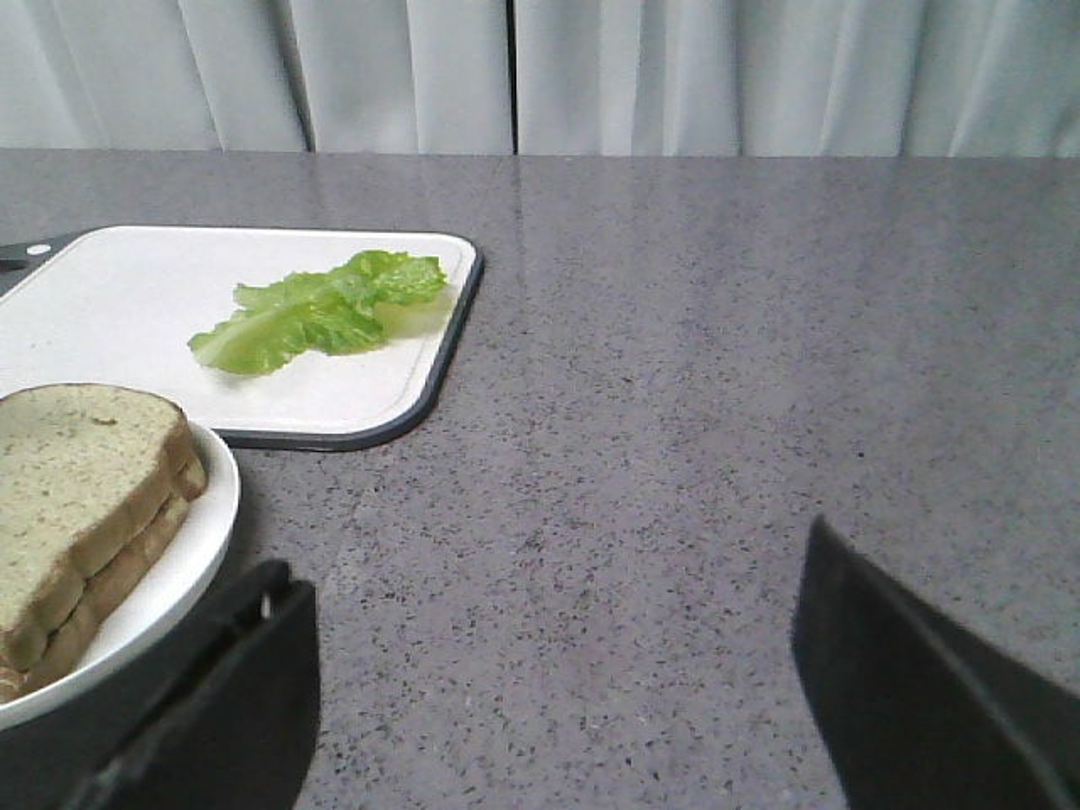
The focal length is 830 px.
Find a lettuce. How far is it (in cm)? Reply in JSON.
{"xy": [323, 311], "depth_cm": 49.1}
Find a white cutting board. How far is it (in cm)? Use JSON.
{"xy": [137, 304], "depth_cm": 53.7}
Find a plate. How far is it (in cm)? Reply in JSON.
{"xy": [194, 547], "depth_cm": 35.7}
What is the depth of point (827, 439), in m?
0.415
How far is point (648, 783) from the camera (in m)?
0.274
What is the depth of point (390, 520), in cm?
37.7
